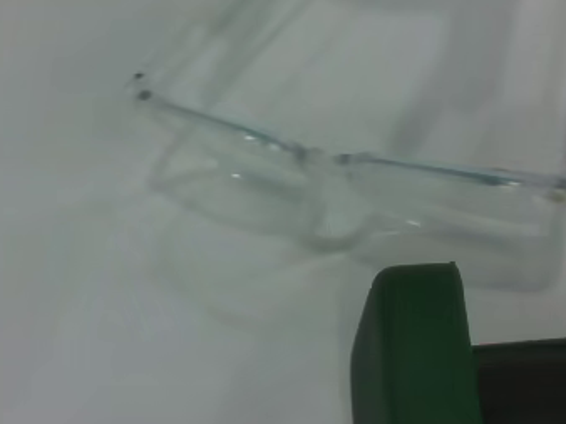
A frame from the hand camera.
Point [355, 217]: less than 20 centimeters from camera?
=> no
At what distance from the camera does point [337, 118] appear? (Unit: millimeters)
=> That's 343 millimeters.
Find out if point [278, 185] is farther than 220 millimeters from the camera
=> yes
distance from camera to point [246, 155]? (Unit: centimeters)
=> Close to 35.1 centimeters.
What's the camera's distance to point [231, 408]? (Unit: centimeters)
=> Maybe 31.5 centimeters.
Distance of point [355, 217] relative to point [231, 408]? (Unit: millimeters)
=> Approximately 72 millimeters.
